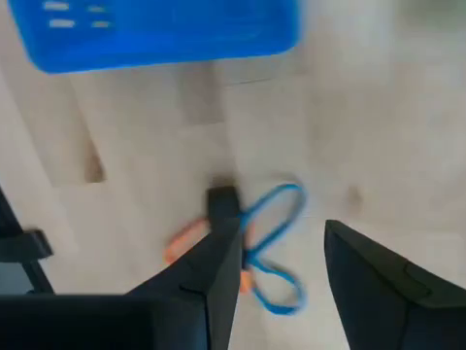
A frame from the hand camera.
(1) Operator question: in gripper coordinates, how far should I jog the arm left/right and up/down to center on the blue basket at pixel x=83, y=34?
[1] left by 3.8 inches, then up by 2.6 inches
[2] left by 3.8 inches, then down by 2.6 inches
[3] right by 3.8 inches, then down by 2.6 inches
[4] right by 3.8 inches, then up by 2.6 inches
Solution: [1] left by 3.8 inches, then up by 2.6 inches
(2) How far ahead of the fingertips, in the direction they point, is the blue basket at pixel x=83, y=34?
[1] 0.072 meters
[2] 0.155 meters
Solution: [1] 0.072 meters
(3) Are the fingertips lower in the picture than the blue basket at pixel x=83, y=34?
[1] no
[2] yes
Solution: [2] yes
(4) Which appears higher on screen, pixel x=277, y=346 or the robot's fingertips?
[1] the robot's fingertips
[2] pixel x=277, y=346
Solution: [1] the robot's fingertips
